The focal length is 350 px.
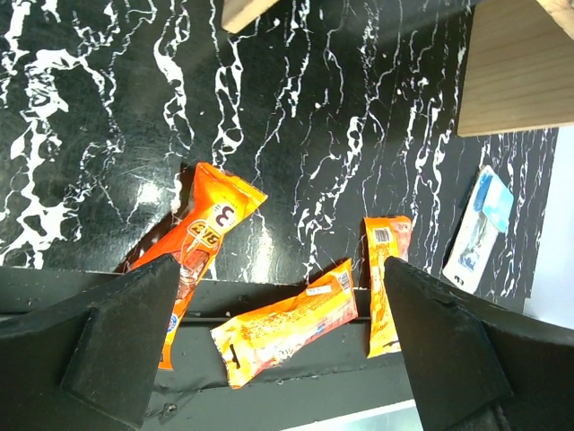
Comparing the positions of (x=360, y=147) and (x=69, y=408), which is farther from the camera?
(x=360, y=147)

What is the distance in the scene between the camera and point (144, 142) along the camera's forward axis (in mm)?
285

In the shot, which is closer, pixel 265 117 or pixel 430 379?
pixel 430 379

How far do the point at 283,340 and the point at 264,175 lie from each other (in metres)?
0.167

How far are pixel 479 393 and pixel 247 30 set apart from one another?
33.8 centimetres

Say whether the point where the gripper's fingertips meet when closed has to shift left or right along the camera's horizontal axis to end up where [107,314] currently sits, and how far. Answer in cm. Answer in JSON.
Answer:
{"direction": "left", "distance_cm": 4.3}

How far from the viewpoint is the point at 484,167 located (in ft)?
1.883

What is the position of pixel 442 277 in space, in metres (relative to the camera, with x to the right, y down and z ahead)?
(0.239, 0.091, 0.539)

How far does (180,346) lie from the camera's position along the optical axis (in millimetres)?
315

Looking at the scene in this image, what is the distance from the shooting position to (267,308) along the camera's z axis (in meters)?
0.351

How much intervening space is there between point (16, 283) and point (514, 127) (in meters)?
0.565

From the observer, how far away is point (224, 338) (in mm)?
330

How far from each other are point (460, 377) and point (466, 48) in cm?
57.2

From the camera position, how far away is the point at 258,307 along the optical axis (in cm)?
36.5

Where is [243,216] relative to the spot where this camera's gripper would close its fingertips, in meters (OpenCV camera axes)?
(-0.038, -0.021, 0.165)

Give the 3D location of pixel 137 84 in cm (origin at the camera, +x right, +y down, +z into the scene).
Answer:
(-12.1, -10.7, 27.8)

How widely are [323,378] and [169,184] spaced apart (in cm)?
28.5

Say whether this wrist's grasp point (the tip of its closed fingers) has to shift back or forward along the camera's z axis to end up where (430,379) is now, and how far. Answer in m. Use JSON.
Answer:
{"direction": "back", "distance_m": 0.045}

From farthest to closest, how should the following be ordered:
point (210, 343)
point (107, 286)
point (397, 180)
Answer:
point (397, 180) → point (210, 343) → point (107, 286)

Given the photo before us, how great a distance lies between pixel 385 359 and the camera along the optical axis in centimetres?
47.4

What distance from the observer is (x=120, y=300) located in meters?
0.093

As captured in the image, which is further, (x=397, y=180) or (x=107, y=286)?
(x=397, y=180)

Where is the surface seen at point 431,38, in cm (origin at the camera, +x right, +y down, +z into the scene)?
(19.6, -24.7, 47.3)

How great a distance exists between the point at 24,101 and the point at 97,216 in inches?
3.61

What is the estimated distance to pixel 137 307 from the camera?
0.105 metres

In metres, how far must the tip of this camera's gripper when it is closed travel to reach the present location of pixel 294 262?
0.233

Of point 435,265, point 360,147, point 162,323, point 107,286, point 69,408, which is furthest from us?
point 435,265
